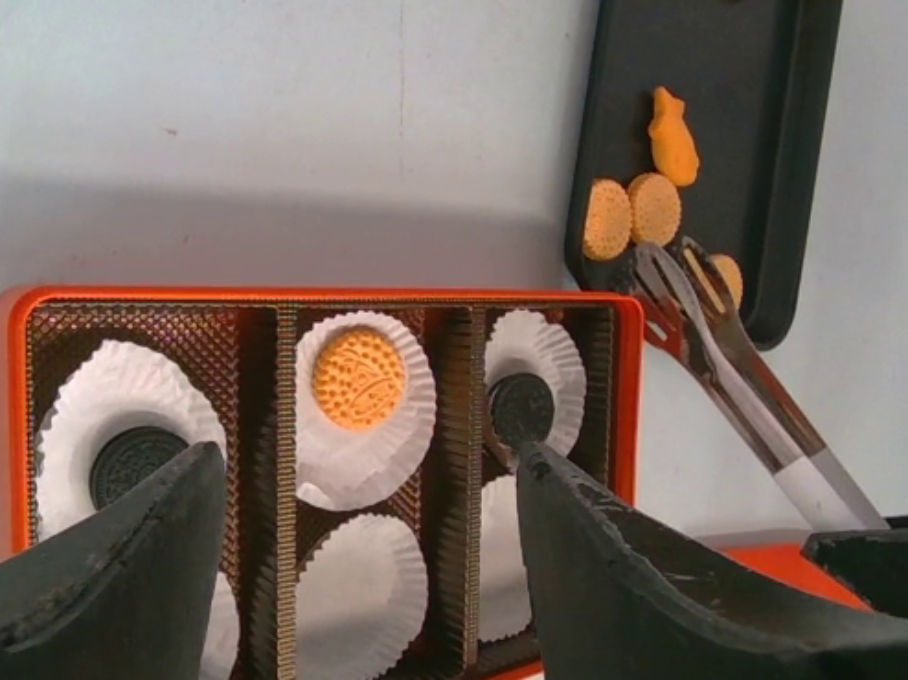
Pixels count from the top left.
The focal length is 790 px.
Q: Tell me: the black tray or the orange cookie at (359, 368), which is nearer the camera?
A: The orange cookie
Q: For my lab report, what is the width of the orange cookie at (359, 368)? Use centimetres.
A: About 4.8 centimeters
